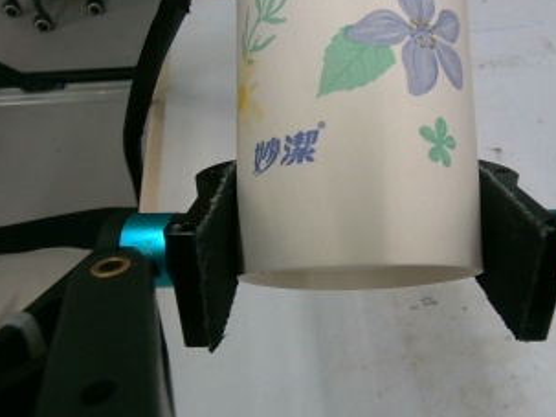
* **camera-nearest of the point at (252,351) and the point at (92,294):** the point at (92,294)
* **range to the point at (287,408):** 20.2 centimeters
* **camera range to the point at (138,362):** 5.5 centimeters
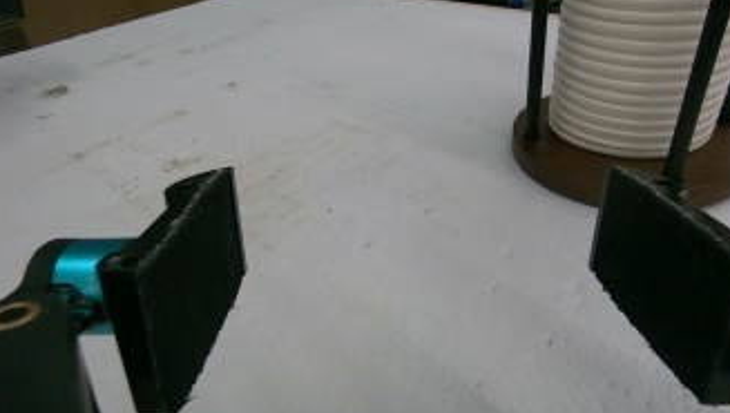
* **camera-nearest of the point at (527,322) and the point at (291,27):** the point at (527,322)
* **range to the point at (88,358):** 16.9 centimeters
* **camera range to the point at (181,117):** 33.3 centimeters
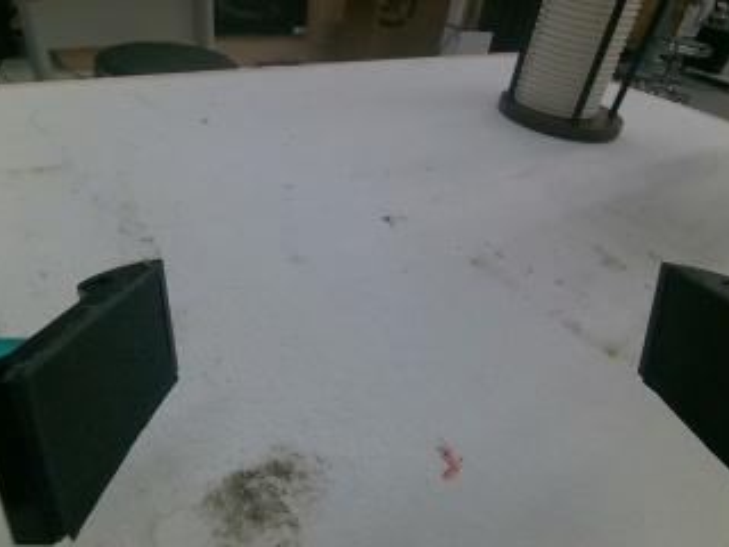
* **camera-nearest of the point at (37,272) and the point at (183,393):** the point at (183,393)
* **range to the point at (616,406):** 17.3 centimeters
* **camera range to the point at (119,144):** 28.0 centimeters
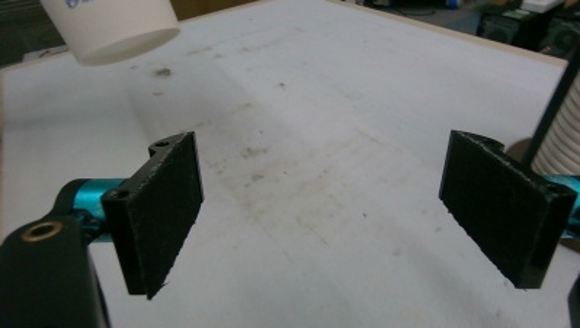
* **camera-nearest of the point at (529,135) and the point at (448,108):** the point at (529,135)
* **range to the point at (567,270):** 16.3 centimeters
* **camera range to the point at (529,225):** 7.0 centimeters
